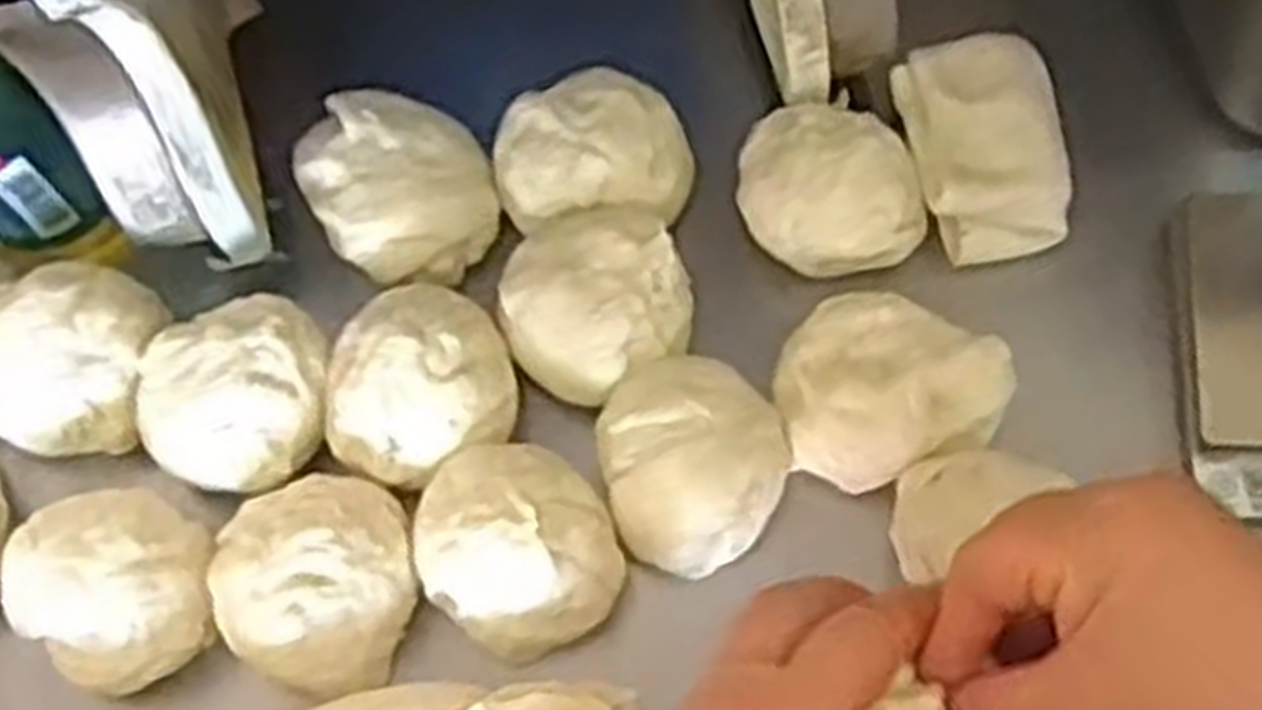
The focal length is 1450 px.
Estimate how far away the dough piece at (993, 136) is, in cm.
54.3
